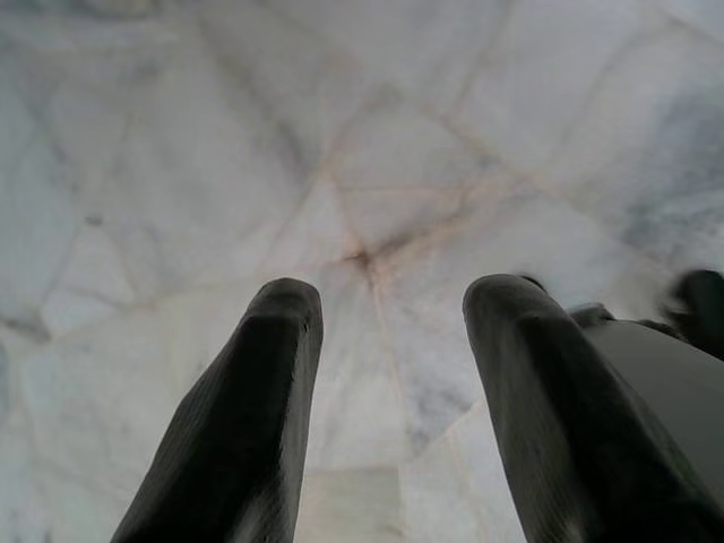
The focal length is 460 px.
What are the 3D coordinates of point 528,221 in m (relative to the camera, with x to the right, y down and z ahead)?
(0.215, -0.071, 0.617)

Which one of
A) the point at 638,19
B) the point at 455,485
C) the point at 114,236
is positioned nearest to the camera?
the point at 638,19

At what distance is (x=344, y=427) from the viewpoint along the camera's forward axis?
69.7 centimetres

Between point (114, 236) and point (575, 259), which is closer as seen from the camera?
point (575, 259)

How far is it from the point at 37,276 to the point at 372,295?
0.634 metres

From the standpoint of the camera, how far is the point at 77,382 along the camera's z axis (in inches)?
32.70

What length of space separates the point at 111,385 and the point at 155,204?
1.096 feet

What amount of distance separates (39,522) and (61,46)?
887 mm

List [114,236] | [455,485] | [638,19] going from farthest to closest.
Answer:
[114,236] > [455,485] > [638,19]

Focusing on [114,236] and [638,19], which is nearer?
[638,19]

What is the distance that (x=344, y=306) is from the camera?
0.684 metres

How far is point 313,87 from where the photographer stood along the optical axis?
0.669m

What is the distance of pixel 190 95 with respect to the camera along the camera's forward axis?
75.8cm

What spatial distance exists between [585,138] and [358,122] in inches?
12.01

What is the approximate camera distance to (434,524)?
68.4cm

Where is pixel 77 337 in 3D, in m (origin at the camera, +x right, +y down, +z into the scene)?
(-0.525, 0.114, 0.824)

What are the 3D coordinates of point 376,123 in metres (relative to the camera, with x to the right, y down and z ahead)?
(0.011, -0.213, 0.651)

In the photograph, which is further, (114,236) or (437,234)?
(114,236)

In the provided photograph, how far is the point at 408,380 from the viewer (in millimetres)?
673

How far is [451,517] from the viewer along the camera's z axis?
678 mm

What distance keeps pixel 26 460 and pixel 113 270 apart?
16.23 inches

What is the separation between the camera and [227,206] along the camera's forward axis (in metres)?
0.719

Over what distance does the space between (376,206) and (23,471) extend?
32.87 inches
